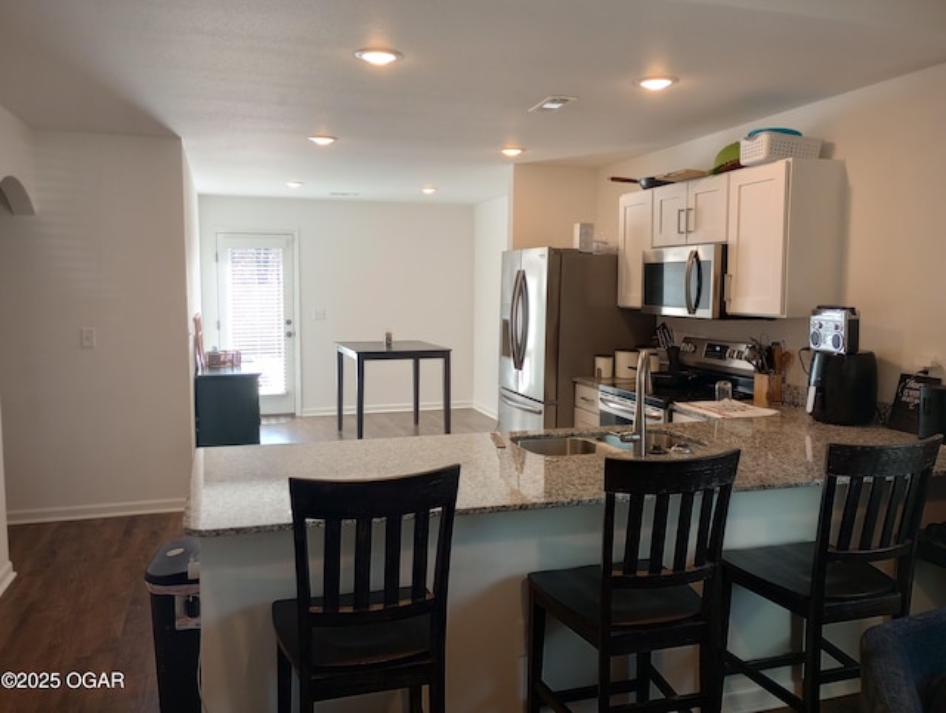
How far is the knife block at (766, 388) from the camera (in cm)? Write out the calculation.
Edges: (767, 373), (767, 407)
Physical size: about 17.1 cm
Apparent size = 407 - 373 = 34 px
Focal length: about 740 px
Distance = focal length * physical size / apparent size = 740 * 17.1 / 34 = 372.2 cm
